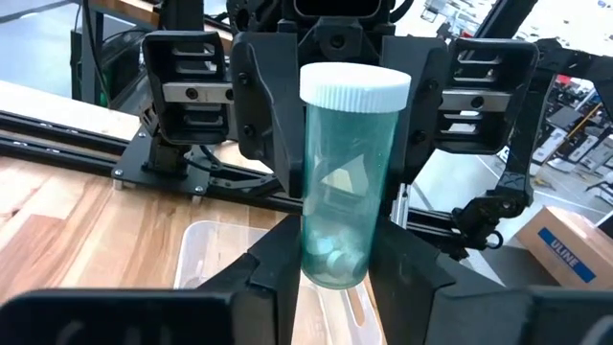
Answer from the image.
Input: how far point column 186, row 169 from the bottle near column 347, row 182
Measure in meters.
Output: 0.42 m
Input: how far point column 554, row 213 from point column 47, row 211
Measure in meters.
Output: 3.25 m
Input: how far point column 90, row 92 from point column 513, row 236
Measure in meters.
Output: 3.31 m
